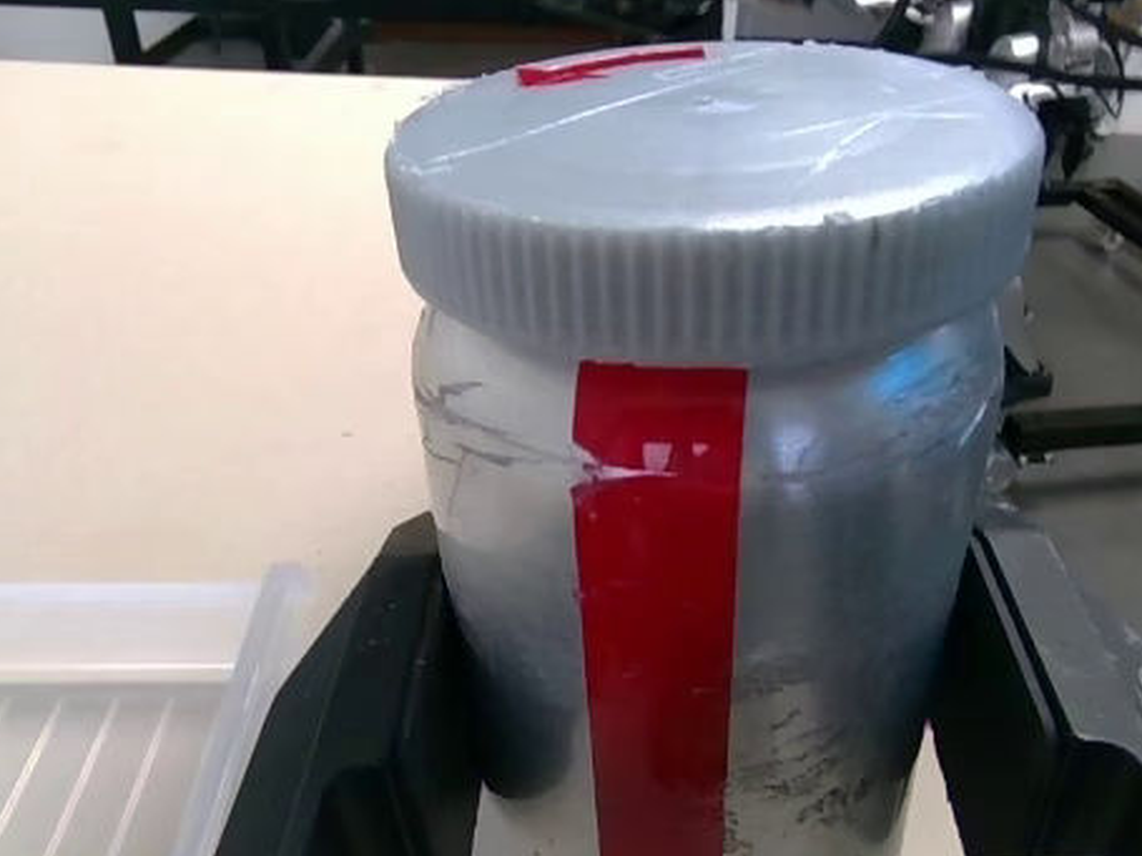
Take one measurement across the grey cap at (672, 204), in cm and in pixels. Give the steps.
Physical span: about 5.2 cm
Opposite edges: (392, 204), (1035, 204)
Span in pixels = 1035 - 392 = 643 px
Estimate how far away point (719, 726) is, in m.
0.09
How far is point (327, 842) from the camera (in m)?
0.08
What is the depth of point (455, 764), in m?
0.10
